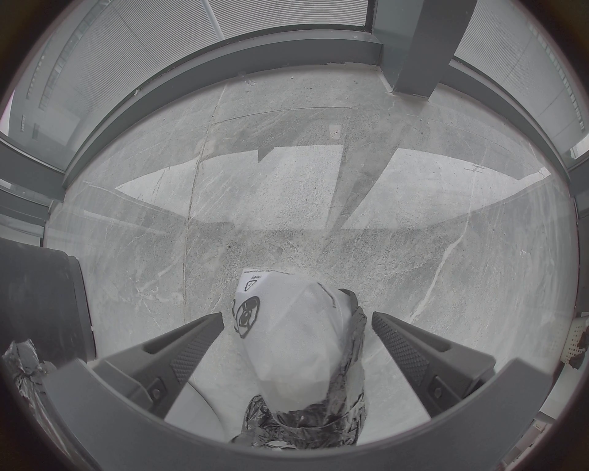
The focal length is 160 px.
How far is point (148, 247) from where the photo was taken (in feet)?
0.471
